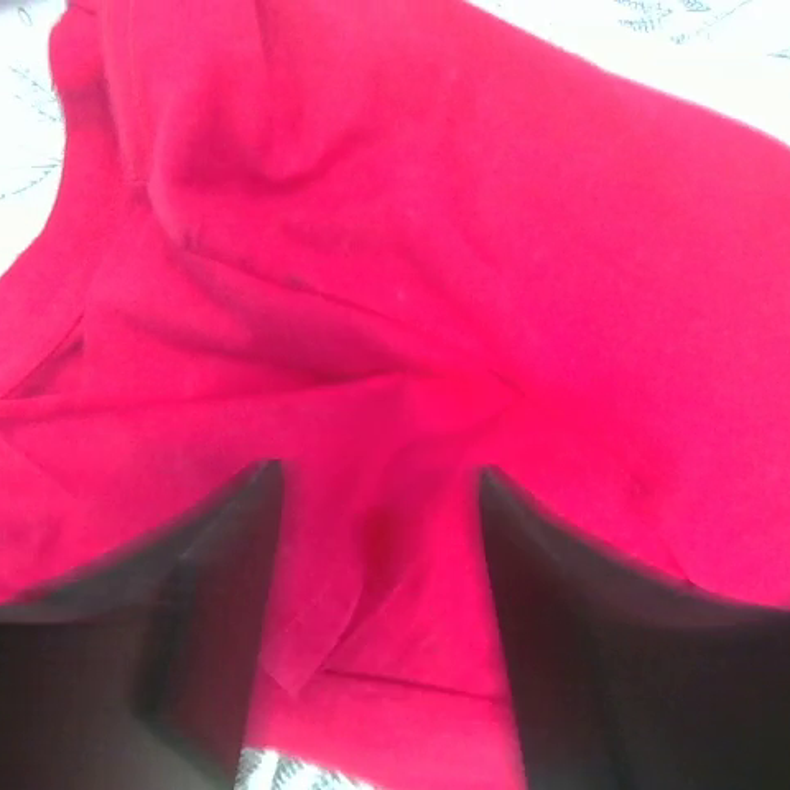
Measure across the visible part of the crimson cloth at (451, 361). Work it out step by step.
Physical span ≈ 23.7 cm
Edges: (289, 750), (578, 59)
Span in the image = √((578 - 289)² + (750 - 59)²) = 749 px
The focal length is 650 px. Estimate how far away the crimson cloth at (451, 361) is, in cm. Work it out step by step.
Distance from the camera = focal length · physical span / span in the image = 650 · 23.7 / 749 = 20.6 cm
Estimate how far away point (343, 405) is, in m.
0.198
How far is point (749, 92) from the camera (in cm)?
18.4
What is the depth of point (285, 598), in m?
0.207
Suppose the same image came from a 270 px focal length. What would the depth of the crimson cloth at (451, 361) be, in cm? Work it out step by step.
Distance from the camera = focal length · physical span / span in the image = 270 · 23.7 / 749 = 8.5 cm
